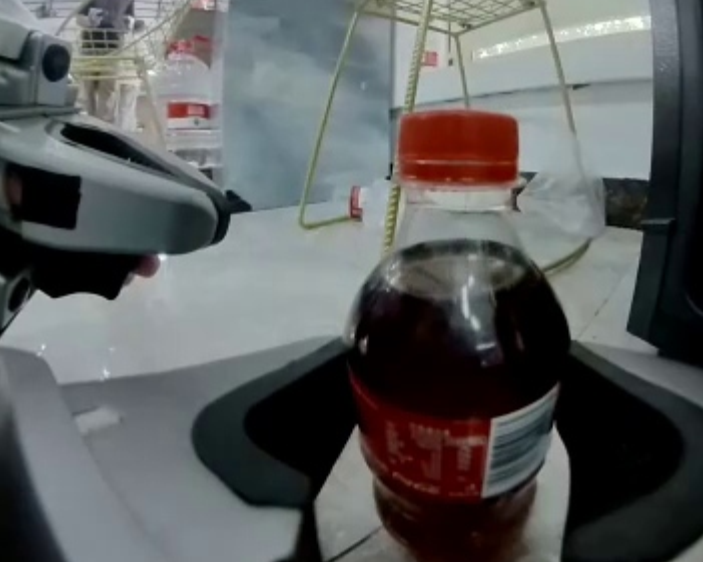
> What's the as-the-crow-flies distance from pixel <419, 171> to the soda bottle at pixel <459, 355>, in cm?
about 4.1 cm
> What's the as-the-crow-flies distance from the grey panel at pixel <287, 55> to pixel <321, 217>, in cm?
about 47.4 cm
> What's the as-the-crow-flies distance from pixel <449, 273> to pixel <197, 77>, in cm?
about 143.4 cm
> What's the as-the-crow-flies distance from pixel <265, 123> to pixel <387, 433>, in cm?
about 86.5 cm
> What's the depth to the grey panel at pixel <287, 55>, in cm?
about 70.6 cm
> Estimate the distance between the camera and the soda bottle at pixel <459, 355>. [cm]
about 6.2 cm
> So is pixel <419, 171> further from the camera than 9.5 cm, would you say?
no
